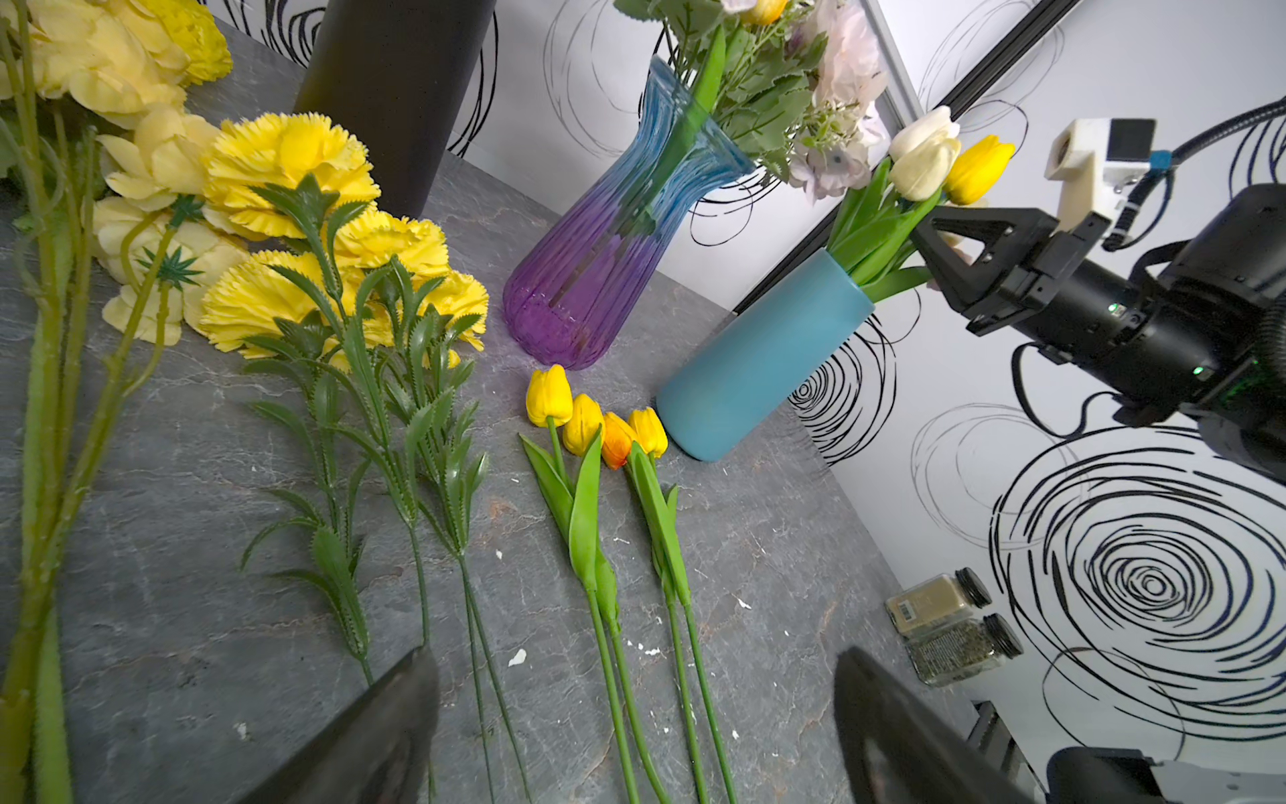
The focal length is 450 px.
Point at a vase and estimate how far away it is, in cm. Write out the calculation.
Position in the image: (573, 289)
Edge pixels: (519, 342), (704, 112)
Size in the image = sqrt((704 - 519)^2 + (342 - 112)^2) = 295 px
Real size ≈ 21.7 cm
Depth = focal length * real size / size in the image = 450 * 21.7 / 295 = 33.1 cm
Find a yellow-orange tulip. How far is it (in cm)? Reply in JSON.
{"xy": [546, 392], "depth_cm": 33.3}
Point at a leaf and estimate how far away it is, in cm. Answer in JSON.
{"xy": [583, 531], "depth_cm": 29.3}
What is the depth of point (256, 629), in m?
0.178
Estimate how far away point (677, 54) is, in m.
0.278
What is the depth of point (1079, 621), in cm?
57.6
